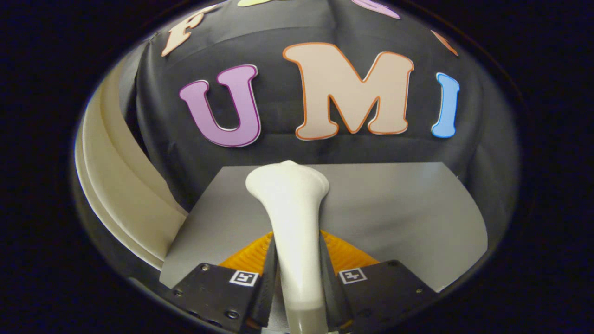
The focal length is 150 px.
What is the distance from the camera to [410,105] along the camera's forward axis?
0.312m

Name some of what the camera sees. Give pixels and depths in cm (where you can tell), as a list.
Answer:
- black cloth wall (278, 148): 46.9 cm
- cream-coloured curved panel (116, 185)
- white garment steamer (292, 218)

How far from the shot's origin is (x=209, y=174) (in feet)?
1.833

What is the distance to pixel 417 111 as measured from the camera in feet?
1.046

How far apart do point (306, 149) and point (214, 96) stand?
35.5 centimetres

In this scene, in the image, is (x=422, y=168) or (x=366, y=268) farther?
(x=422, y=168)

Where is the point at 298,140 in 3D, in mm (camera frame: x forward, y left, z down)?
(444, 8, -104)

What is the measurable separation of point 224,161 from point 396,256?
23.41 inches

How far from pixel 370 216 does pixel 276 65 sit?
437 mm

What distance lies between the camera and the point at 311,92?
331mm

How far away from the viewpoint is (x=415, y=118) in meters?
0.337

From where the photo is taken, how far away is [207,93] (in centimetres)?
33.5

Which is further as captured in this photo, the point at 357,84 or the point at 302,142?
the point at 302,142

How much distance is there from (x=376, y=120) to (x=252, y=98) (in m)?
0.357

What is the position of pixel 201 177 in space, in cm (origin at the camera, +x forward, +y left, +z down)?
(57.6, 45.7, 3.7)

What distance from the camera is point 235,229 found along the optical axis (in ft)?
0.641

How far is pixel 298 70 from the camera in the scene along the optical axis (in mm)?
294
